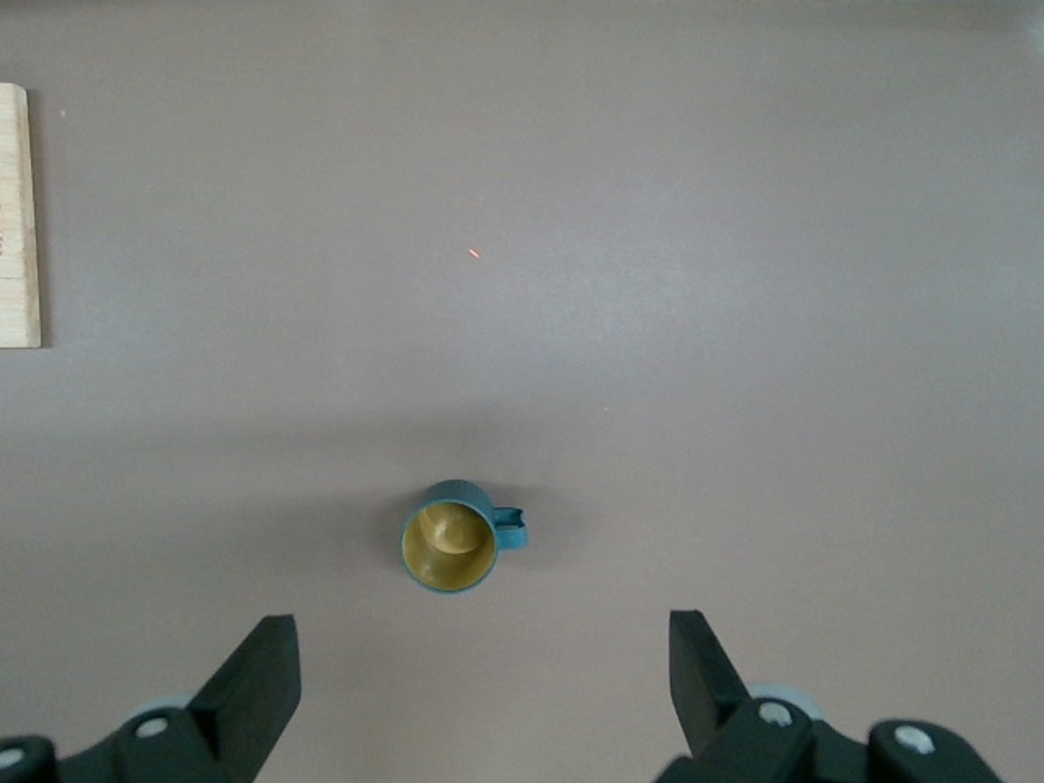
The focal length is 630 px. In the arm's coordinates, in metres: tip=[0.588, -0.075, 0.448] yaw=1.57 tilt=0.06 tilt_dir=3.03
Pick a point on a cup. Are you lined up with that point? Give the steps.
Cup: at (454, 534)
Spot straight below the gripper: (507, 431)
Error right in the image ≈ -0.051 m
Error up in the image ≈ -0.093 m
Image right, in the arm's axes = (cos(yaw), sin(yaw)) = (cos(1.57), sin(1.57)) = (0.001, 1.000)
Image up, in the arm's axes = (-sin(yaw), cos(yaw)) = (-1.000, 0.001)
Move = error right × image right + error up × image up = -0.051 × (0.001, 1.000) + (-0.093) × (-1.000, 0.001) = (0.093, -0.051) m
New position = tip + move = (0.588, -0.075) + (0.093, -0.051) = (0.681, -0.126) m
Length of the move = √(0.093² + (-0.051)²) = 0.106 m
Lined up (within 0.02 m)? 0.106 ≥ 0.02, so no
